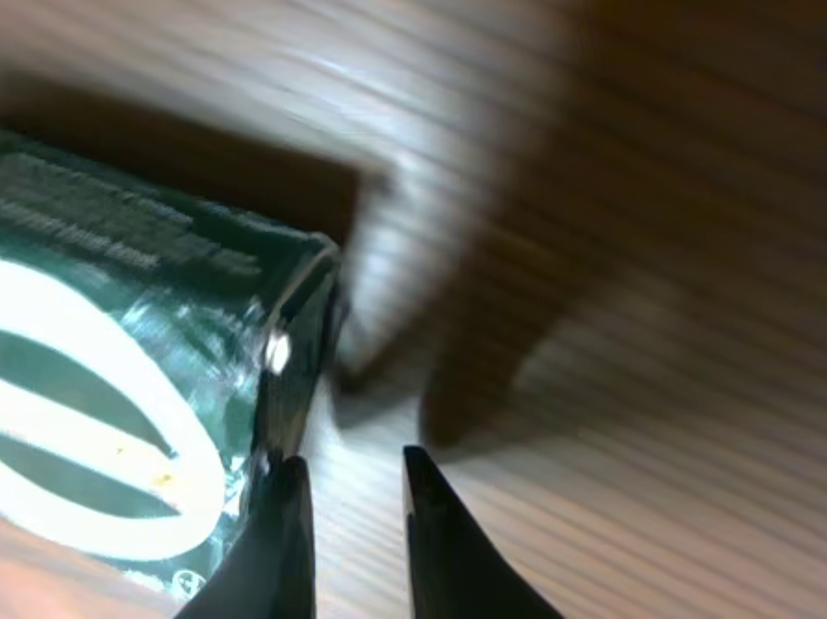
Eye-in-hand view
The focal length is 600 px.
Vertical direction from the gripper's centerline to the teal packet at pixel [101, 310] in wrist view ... up
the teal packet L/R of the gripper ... left
